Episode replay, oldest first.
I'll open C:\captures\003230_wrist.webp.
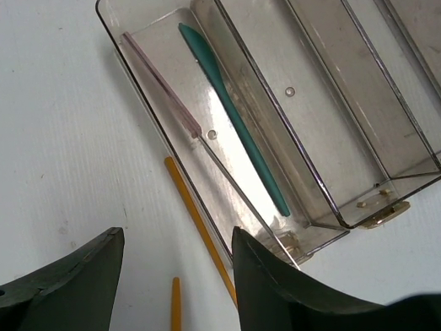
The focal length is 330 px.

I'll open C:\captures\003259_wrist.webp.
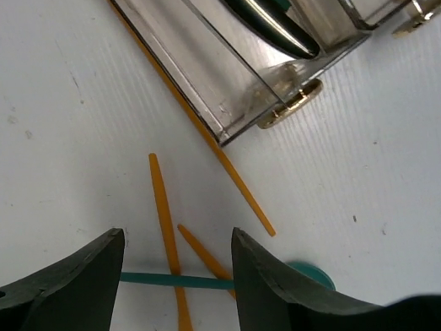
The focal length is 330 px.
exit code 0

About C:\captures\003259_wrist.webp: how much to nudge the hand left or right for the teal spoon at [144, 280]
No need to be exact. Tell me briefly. Roughly 3cm left.
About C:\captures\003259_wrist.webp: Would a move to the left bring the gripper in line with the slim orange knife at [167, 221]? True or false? True
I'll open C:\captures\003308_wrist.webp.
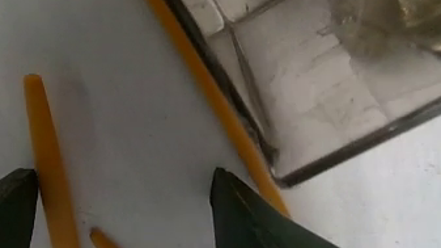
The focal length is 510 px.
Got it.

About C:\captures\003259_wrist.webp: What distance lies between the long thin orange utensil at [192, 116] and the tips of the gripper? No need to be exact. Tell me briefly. Something like 10cm.
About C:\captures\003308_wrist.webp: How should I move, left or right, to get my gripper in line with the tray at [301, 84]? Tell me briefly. Going by the photo, right.
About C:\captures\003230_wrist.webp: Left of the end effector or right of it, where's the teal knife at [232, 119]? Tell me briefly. Easy: right.
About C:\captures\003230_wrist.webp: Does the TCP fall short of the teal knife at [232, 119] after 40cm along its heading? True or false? False
